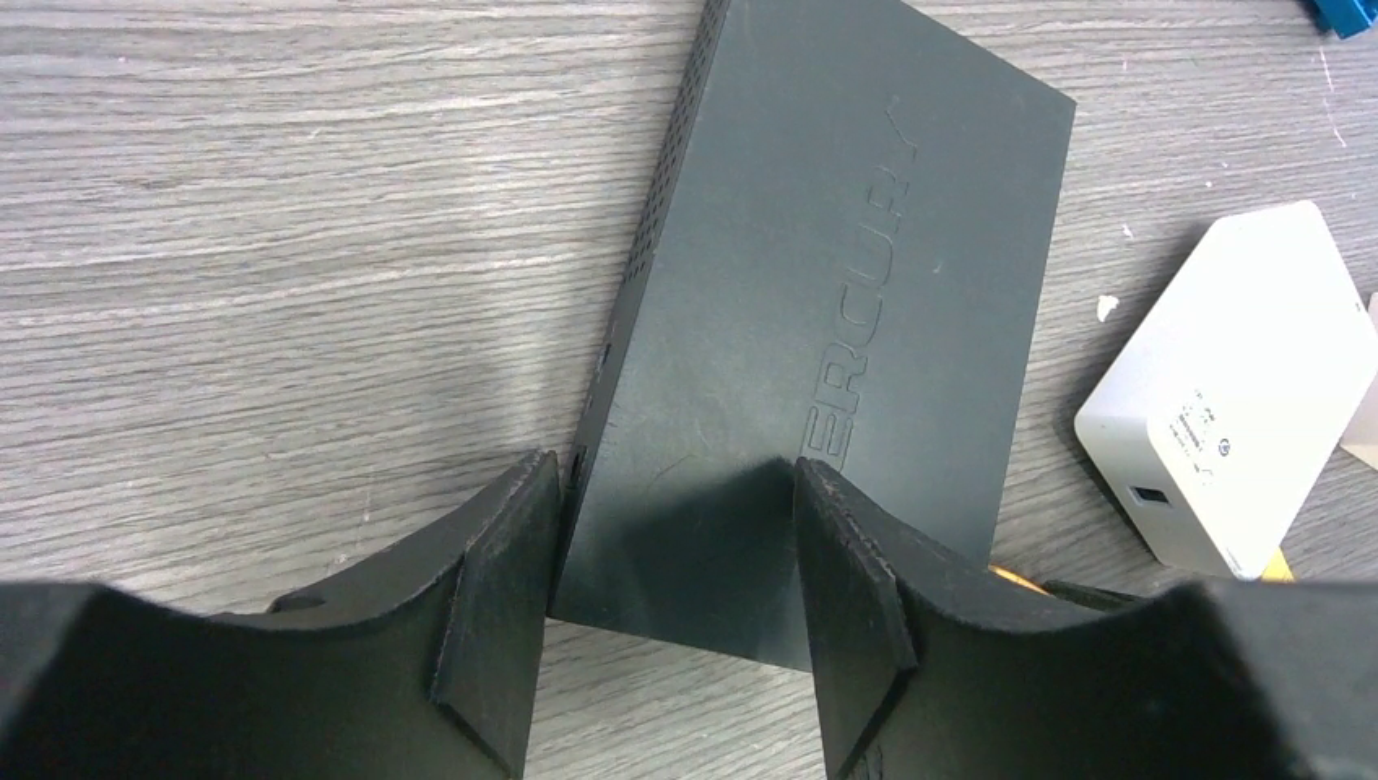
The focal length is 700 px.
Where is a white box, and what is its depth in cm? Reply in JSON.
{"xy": [1213, 418], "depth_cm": 19.1}
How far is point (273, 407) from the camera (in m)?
0.140
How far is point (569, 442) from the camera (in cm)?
15.9
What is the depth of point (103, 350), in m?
0.131
